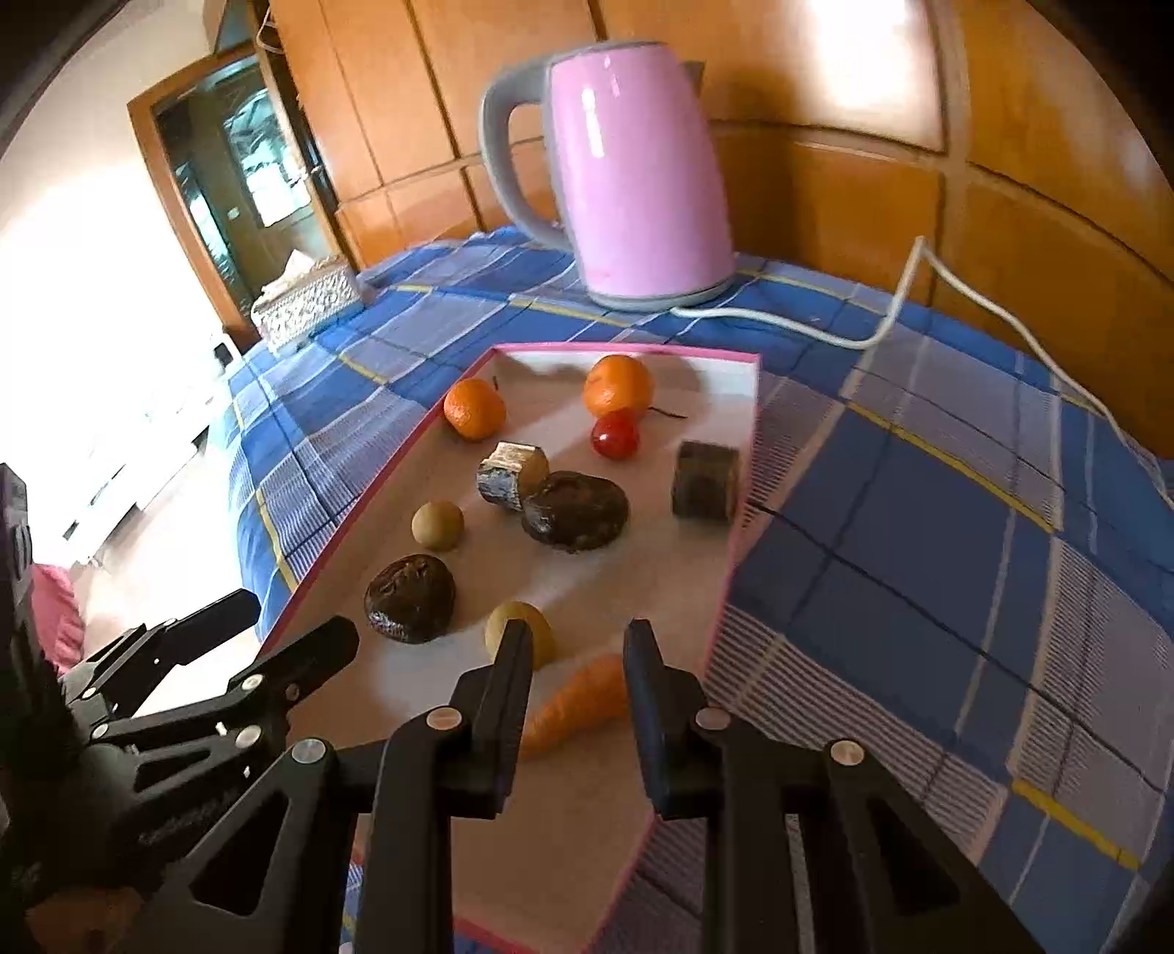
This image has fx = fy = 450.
How far should the jaws open to grab the cherry tomato near (613, 435)?
Options: 1.3 centimeters | 2.4 centimeters

2.4 centimeters

Let me know whether the tangerine near (475, 409) exceeds 1.7 centimeters in width.
Options: No | Yes

Yes

Tell which is farther away: the pink-rimmed tray near (540, 875) or the tangerine near (475, 409).
Options: the pink-rimmed tray | the tangerine

the tangerine

What's the distance from my viewpoint to the carrot near (593, 697)?
Options: 30.6 centimeters | 6.7 centimeters | 65.4 centimeters | 14.3 centimeters

14.3 centimeters

